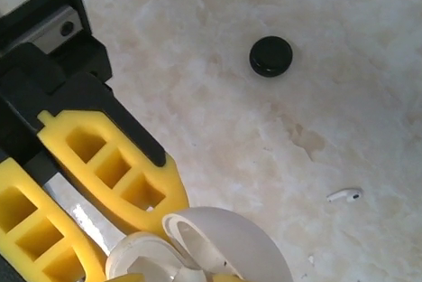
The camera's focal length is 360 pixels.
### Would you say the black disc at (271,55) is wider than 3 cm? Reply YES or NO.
YES

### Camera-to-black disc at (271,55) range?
40.8 cm

